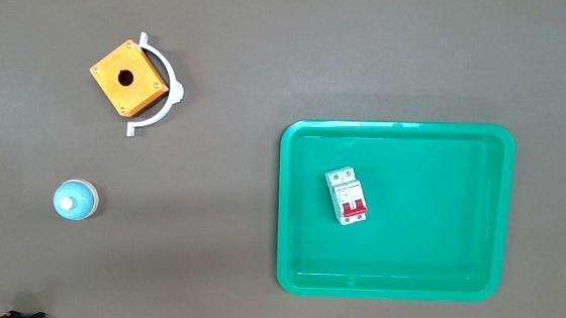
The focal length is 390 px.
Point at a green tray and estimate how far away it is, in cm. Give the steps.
Location: (404, 280)
Opposite edges: (278, 206), (508, 213)
Apparent span = √((508 - 278)² + (213 - 206)²) = 230 px
Real span ≈ 32.9 cm
Depth = focal length × real span / apparent span = 390 × 32.9 / 230 = 55.8 cm
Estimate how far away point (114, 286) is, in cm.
63.1
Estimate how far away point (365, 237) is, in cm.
59.9
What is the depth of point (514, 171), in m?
0.575
